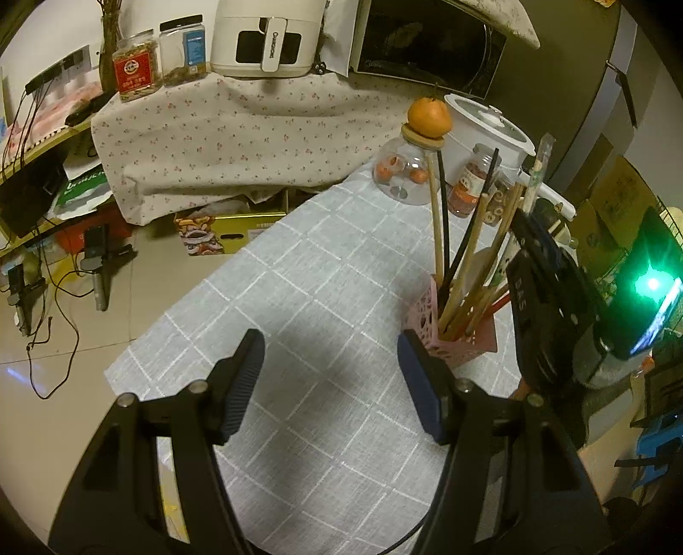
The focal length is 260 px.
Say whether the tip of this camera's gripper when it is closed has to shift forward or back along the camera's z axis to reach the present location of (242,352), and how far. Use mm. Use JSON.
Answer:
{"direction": "back", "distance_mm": 32}

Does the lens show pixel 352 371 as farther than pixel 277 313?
No

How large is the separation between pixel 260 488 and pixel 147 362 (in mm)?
192

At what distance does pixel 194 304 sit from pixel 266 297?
0.09 meters

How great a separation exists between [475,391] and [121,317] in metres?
0.73

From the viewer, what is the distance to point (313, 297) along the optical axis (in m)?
0.33

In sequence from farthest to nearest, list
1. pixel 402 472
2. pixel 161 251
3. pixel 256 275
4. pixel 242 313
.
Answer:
pixel 161 251 → pixel 256 275 → pixel 242 313 → pixel 402 472

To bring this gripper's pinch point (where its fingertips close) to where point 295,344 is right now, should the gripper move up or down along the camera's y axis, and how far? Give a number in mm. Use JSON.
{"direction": "down", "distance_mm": 52}

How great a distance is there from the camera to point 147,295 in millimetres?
554

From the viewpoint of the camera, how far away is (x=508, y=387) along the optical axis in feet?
0.93

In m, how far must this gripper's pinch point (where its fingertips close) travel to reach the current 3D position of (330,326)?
0.18

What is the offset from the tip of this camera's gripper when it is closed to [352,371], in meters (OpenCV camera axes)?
(0.026, 0.082, 0.151)

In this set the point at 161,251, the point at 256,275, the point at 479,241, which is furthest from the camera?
the point at 161,251

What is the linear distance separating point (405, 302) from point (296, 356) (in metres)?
0.16

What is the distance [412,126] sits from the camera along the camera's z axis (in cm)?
38.7

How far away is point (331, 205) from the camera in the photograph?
16.99 inches

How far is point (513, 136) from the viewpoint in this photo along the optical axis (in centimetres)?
40.3

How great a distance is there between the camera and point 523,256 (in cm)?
12.5

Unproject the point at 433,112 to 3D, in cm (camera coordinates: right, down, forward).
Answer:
(16.8, -25.4, 34.6)

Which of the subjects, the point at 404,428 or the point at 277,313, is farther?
the point at 277,313

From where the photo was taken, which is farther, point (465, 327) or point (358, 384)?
point (358, 384)

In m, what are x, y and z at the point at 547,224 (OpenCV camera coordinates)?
(0.441, -0.091, 0.390)

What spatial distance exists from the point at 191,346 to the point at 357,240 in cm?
27.5

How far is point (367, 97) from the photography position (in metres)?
0.52

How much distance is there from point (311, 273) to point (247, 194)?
40.7 centimetres

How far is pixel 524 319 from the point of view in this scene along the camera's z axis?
10.4 centimetres

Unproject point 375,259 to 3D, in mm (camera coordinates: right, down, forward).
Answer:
(66, -14, 378)
